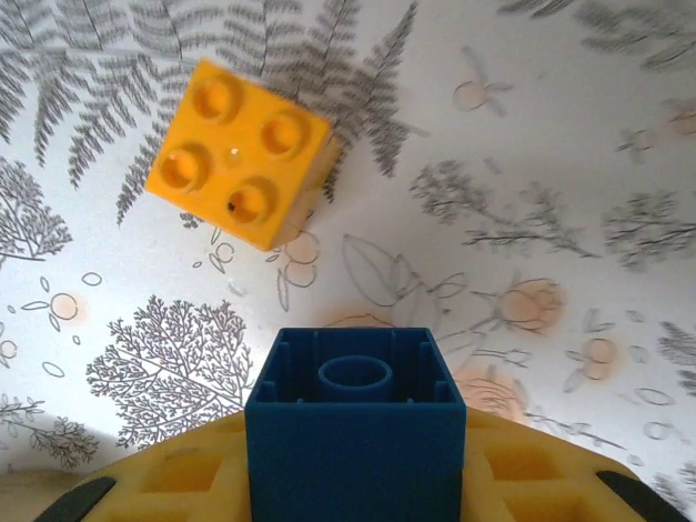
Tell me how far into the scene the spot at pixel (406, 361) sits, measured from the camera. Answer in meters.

0.103 m

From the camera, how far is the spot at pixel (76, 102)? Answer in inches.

5.2 in

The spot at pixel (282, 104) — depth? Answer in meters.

0.092 m

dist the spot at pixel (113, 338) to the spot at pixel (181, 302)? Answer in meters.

0.027 m

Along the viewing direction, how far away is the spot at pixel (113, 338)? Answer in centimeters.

14.2 cm

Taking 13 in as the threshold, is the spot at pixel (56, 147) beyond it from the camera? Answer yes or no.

No

